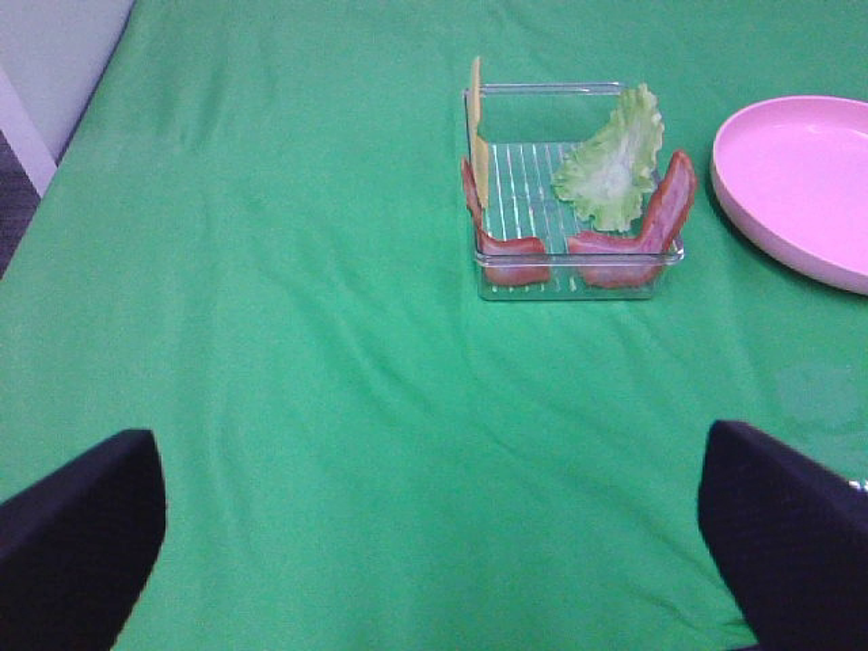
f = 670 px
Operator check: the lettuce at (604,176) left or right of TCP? right
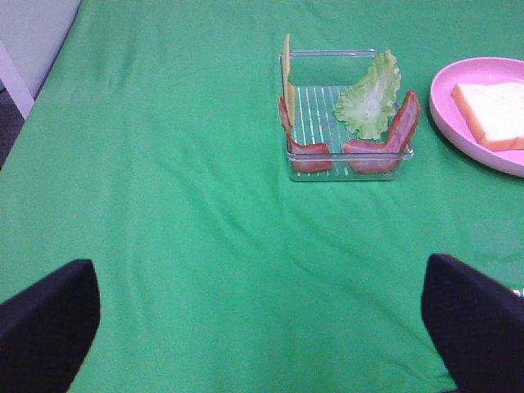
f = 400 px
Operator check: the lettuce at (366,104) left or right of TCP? right
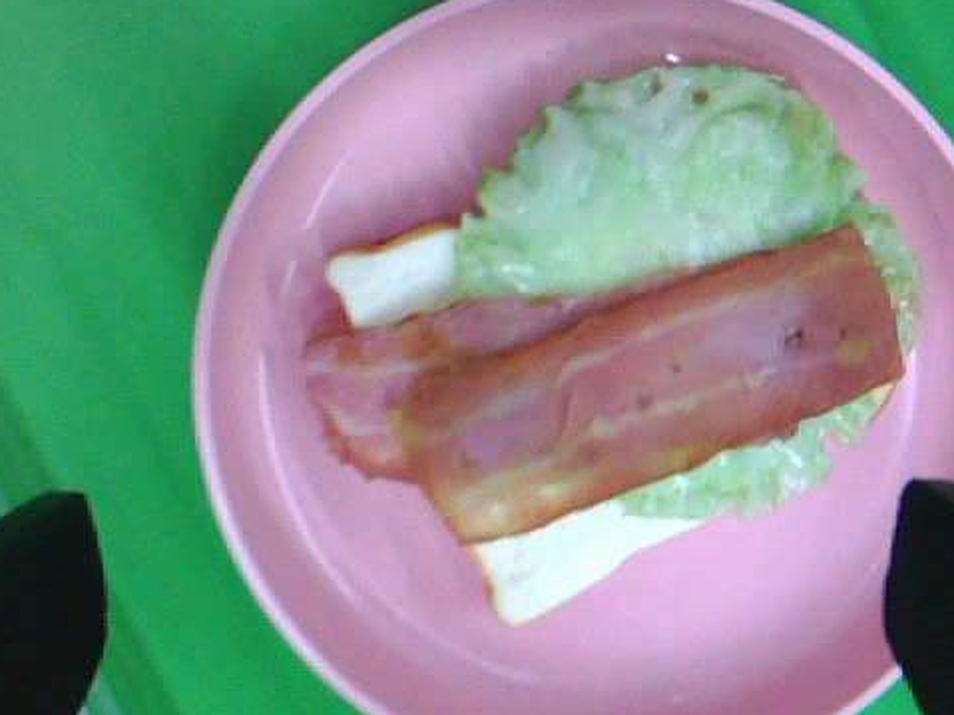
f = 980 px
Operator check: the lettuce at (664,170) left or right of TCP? right
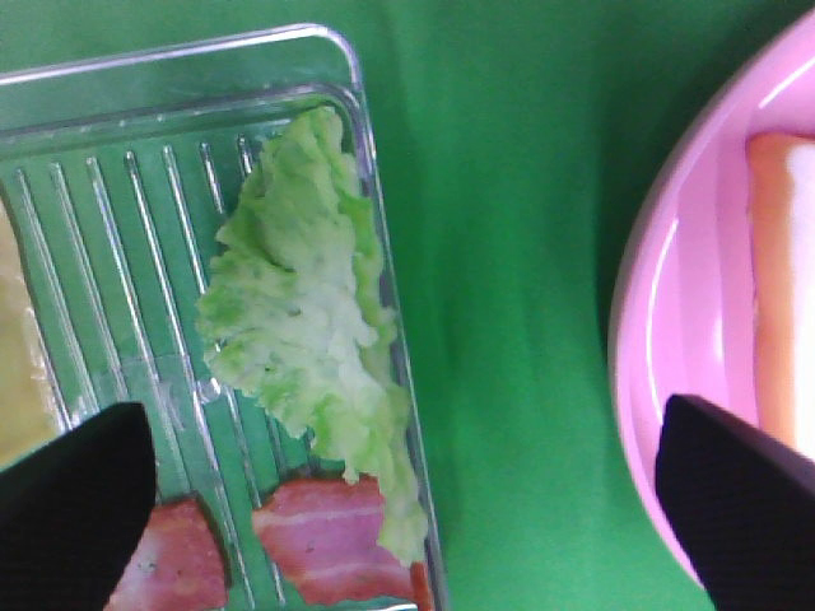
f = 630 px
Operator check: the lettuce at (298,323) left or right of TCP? left
